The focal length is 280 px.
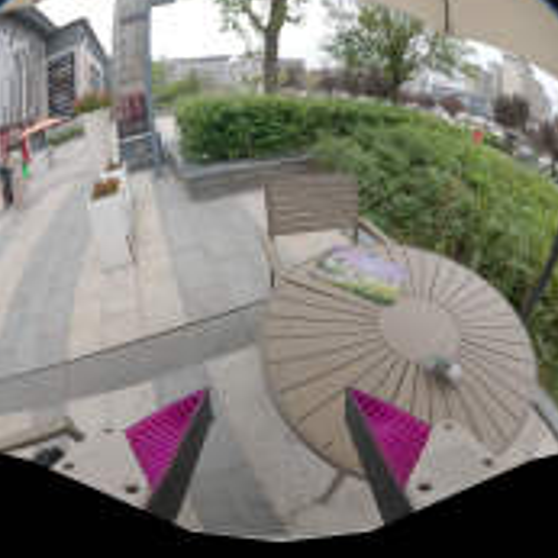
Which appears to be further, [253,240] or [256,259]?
[253,240]

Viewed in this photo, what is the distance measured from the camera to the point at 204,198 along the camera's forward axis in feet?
10.967

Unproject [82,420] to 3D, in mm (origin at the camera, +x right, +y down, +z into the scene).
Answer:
(-1130, 801, 1150)

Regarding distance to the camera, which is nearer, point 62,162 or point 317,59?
point 317,59

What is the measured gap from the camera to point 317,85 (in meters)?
5.132

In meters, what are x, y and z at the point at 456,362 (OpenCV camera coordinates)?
(0.449, 0.209, 0.588)

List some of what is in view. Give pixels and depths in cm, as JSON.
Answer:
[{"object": "small grey mouse", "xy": [446, 366], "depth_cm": 55.1}, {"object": "green hedge", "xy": [469, 185], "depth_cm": 204.9}, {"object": "planter", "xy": [111, 224], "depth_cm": 202.9}, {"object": "round slatted wooden table", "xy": [372, 346], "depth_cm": 64.5}, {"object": "grey chair", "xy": [314, 204], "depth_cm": 140.7}]

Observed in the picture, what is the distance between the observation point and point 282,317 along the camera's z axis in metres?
0.720

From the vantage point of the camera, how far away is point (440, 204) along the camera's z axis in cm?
213.5

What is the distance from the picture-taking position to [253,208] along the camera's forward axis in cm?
318.5

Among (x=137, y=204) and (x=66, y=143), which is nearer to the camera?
(x=137, y=204)

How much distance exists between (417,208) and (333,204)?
1.374 m

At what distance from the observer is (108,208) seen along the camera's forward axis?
1.949 metres

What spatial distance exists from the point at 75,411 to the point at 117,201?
161.6 centimetres

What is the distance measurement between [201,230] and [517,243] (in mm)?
2805

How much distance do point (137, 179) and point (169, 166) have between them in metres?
0.708

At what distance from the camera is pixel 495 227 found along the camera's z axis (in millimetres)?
1639

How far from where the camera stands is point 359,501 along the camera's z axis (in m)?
0.976
